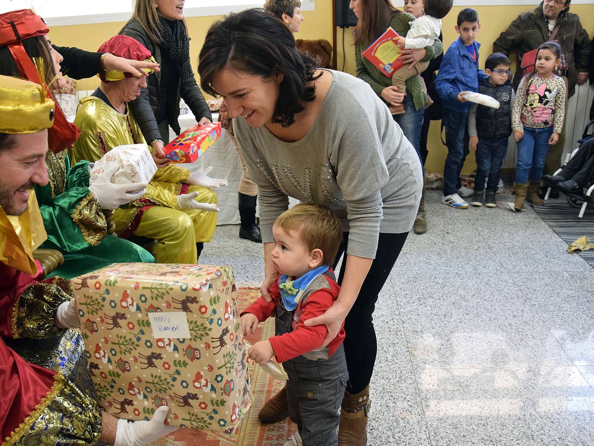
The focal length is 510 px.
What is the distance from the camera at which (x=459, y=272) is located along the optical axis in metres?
3.18

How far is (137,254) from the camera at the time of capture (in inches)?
76.3

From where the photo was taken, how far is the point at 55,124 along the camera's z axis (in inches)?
63.2

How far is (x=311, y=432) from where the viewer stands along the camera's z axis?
1.59m

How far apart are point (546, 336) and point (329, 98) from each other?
1.85 m

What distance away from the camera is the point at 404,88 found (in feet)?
10.9

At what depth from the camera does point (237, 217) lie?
4.05 m

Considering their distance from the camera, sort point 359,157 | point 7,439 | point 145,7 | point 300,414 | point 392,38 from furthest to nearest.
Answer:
1. point 392,38
2. point 145,7
3. point 300,414
4. point 359,157
5. point 7,439

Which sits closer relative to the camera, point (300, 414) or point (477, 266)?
point (300, 414)

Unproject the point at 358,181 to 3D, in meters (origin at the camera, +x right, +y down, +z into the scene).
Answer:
(0.16, -0.11, 1.34)

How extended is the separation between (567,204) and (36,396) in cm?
429

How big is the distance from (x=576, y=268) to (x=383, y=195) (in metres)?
2.27

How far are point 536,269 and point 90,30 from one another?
4.21 m

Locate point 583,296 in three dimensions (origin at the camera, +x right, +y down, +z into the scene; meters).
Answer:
(1.60, 0.41, 2.86)

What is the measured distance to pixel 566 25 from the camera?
4.44 m

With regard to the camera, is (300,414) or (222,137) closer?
(300,414)

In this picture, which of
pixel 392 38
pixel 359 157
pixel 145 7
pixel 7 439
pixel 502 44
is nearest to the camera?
pixel 7 439

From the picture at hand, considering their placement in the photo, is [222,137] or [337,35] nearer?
[222,137]

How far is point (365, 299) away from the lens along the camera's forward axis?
162cm

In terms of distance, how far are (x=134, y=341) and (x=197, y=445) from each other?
2.75ft

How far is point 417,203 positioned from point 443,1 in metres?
2.39

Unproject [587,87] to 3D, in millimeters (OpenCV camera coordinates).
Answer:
(2698, -1258, 4750)

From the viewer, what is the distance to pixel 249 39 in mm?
1198
